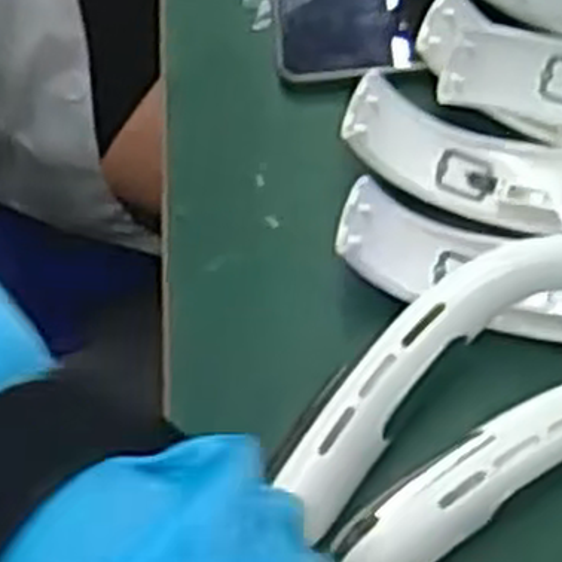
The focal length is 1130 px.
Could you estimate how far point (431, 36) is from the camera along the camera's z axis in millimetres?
561

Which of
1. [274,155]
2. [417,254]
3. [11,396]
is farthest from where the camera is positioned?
[274,155]

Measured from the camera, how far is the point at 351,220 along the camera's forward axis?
52.0 cm

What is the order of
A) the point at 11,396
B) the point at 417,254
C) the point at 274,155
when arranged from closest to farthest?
the point at 11,396, the point at 417,254, the point at 274,155

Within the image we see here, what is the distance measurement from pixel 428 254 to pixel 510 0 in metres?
0.136

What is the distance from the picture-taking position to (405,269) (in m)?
0.530

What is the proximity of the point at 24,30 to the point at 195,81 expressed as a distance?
0.233 meters

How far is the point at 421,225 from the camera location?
0.549m

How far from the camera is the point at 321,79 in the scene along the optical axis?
60.4 cm

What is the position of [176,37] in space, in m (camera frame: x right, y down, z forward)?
(-0.060, -0.139, 0.647)

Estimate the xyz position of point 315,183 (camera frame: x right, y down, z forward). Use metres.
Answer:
(0.019, -0.052, 0.605)

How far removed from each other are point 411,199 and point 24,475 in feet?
1.330

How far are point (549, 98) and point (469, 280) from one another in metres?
0.147

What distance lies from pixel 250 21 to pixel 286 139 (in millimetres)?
76

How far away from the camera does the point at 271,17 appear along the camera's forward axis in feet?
2.084

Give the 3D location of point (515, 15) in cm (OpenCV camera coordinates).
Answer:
(11.8, -13.4, 55.9)

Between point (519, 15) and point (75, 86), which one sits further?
point (75, 86)

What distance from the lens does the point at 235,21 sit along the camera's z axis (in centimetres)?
64.3

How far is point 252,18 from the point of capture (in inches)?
25.20

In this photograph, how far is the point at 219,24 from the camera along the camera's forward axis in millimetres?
643

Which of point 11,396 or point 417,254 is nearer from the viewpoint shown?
point 11,396

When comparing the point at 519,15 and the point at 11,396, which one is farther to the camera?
the point at 519,15

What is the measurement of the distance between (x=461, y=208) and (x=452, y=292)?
94mm
